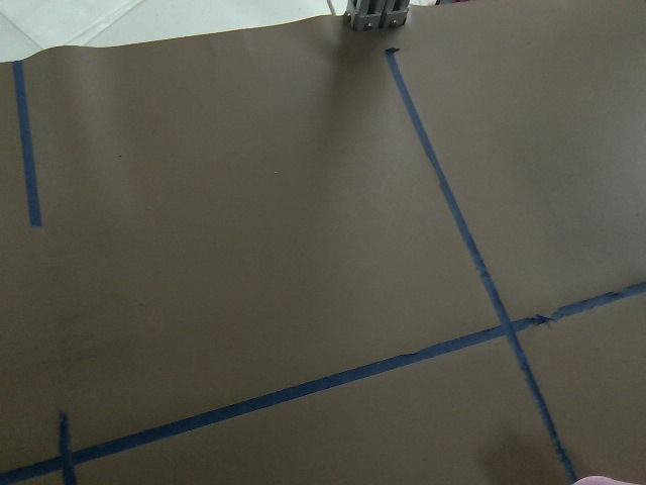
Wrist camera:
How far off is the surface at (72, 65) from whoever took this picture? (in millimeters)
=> 493 millimetres
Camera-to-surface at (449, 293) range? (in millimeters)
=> 457 millimetres
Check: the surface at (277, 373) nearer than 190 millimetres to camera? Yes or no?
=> No
